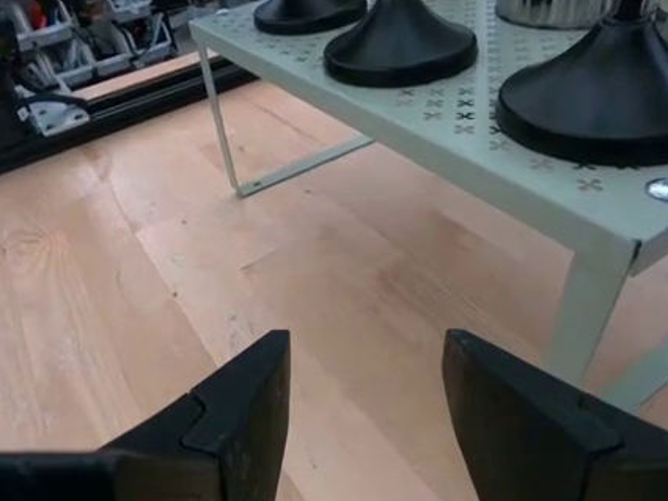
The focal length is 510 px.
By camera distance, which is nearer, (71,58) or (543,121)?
(543,121)

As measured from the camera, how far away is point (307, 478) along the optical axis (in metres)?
0.225

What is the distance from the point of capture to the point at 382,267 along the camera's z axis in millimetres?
330

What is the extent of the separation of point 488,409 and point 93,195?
0.441 m

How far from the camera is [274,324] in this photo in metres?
0.301

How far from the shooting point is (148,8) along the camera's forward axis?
196.2cm

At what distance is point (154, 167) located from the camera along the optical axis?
18.73 inches

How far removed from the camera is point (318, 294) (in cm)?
31.8

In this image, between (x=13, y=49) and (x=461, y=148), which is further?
(x=13, y=49)

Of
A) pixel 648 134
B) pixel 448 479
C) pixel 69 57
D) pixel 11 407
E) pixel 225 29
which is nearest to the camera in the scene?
pixel 648 134

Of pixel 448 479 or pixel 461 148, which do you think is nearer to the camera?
pixel 461 148

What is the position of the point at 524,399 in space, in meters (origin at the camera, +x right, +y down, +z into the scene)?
(0.027, 0.021, 0.073)

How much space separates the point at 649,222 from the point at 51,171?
0.519 metres

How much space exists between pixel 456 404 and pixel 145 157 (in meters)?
0.462

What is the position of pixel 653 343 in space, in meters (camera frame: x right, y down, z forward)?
(0.162, 0.047, 0.262)

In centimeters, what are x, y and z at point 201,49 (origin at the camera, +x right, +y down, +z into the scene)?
(-8.9, -13.4, 34.1)

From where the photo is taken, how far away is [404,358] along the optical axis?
0.272 metres

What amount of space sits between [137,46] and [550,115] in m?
2.204

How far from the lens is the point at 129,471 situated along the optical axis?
3.6 centimetres

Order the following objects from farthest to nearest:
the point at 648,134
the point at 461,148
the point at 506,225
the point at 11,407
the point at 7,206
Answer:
the point at 7,206 > the point at 506,225 > the point at 11,407 > the point at 461,148 > the point at 648,134

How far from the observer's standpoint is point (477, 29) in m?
0.256

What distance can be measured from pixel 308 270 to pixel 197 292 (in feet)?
0.245

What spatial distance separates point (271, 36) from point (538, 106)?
178mm
